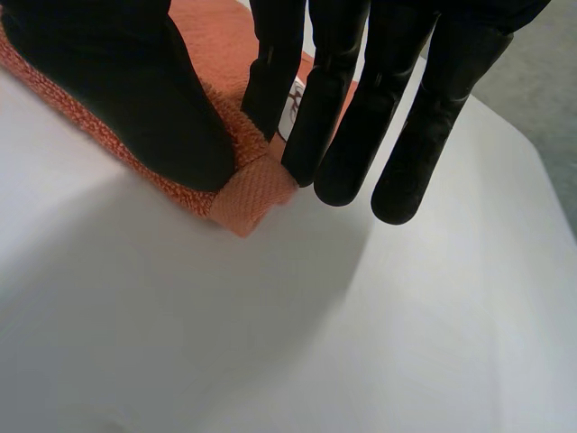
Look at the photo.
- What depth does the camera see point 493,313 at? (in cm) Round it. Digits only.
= 26
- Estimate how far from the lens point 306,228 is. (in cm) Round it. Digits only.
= 21
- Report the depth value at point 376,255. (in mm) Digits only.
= 225
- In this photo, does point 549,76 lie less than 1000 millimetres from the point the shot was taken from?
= yes
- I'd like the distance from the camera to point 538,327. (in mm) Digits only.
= 277
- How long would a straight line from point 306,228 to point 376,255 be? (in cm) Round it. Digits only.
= 5
